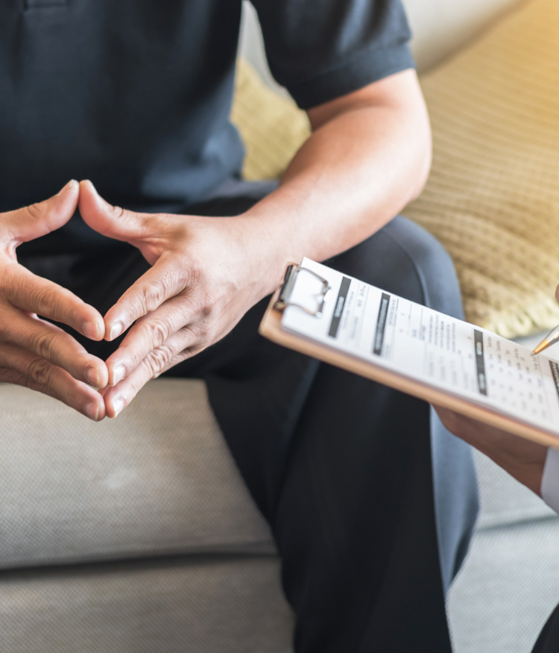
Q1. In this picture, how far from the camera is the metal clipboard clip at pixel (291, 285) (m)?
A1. 0.760 m

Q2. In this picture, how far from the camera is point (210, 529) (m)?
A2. 1.055 m

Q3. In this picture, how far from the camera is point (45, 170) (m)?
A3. 1.052 m

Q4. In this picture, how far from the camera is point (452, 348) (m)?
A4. 0.776 m

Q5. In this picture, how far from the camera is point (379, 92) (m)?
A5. 1.081 m

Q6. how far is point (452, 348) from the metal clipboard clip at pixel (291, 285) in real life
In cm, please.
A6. 15.5 cm

